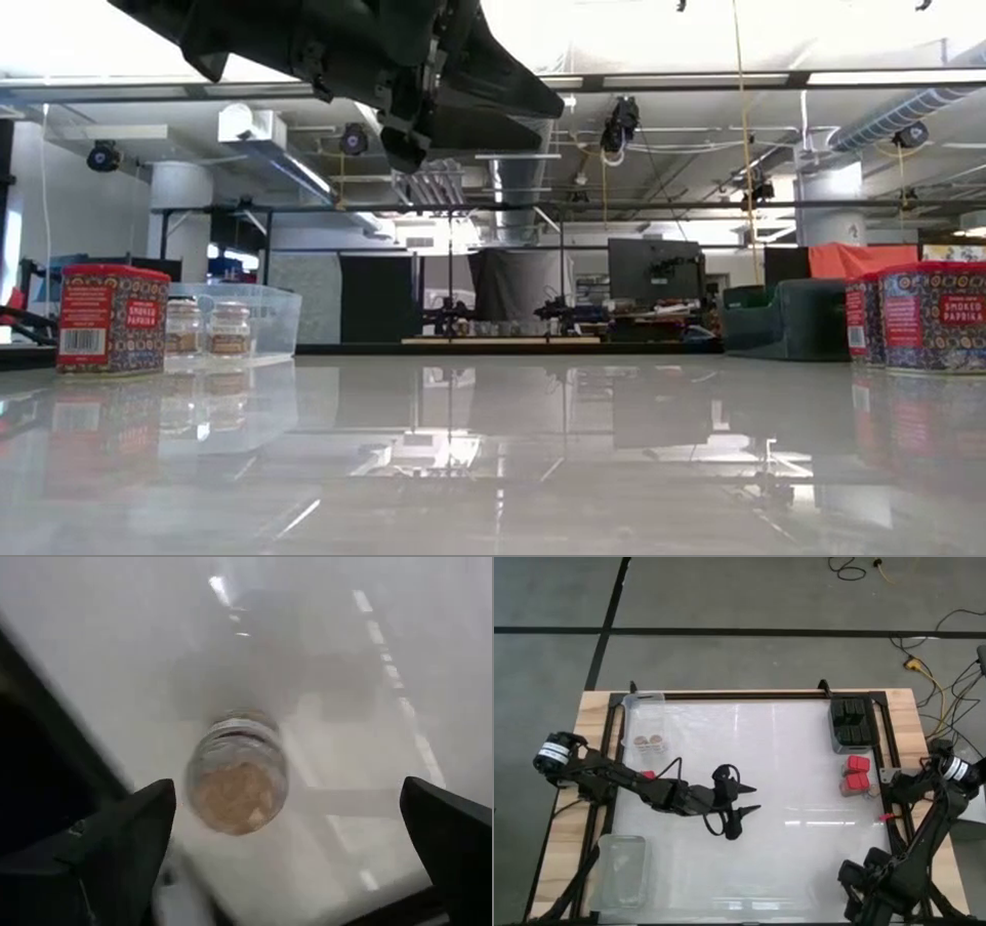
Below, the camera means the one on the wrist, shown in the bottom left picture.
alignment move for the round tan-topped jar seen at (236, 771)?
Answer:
left 2.0cm, up 0.3cm
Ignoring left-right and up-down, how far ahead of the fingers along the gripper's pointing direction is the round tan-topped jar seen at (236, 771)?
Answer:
1.2cm
